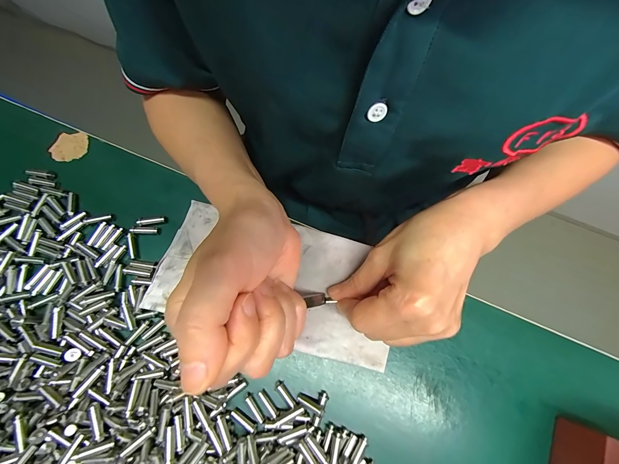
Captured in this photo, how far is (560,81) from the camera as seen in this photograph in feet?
0.427

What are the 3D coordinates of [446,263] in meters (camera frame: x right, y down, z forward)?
(0.081, 0.018, 0.168)

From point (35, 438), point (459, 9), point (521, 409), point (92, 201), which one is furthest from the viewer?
point (92, 201)

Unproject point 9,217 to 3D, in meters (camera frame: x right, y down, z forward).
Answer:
(-0.234, -0.012, 0.222)

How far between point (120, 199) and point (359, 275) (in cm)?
20.5

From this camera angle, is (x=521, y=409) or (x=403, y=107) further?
(x=521, y=409)

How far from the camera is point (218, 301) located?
0.383 feet

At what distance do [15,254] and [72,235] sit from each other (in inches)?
1.50

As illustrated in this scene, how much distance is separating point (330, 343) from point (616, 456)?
0.179 meters

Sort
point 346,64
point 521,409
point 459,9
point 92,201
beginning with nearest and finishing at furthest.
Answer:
point 459,9, point 346,64, point 521,409, point 92,201

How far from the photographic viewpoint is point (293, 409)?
0.633 ft

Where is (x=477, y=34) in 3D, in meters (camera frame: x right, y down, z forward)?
(0.072, -0.084, 0.122)

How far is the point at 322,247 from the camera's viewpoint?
0.231 meters

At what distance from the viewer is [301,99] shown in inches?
6.33

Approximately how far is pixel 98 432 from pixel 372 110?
24.3 centimetres

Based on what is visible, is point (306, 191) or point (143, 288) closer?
point (143, 288)

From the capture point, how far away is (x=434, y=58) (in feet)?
0.422

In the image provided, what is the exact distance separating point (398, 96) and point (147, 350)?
0.227 meters

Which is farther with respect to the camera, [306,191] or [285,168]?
[306,191]

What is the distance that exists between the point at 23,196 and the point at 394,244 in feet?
0.953

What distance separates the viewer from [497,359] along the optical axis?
219mm

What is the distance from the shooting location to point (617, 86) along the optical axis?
12.8 cm

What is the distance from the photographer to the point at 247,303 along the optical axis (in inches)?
5.09
